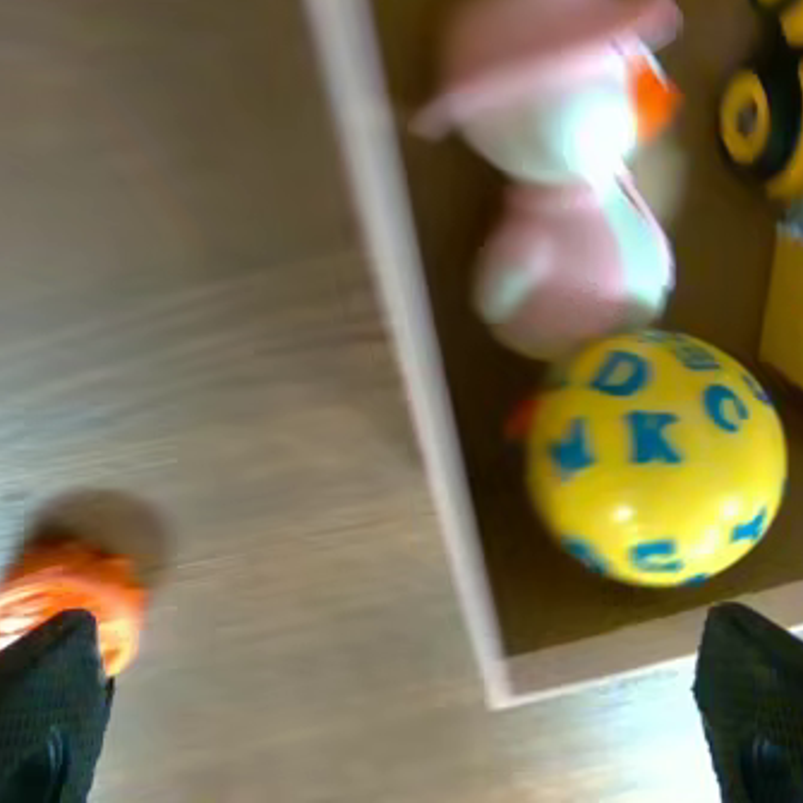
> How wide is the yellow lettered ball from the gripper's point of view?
61 mm
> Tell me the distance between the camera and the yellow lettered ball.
181 mm
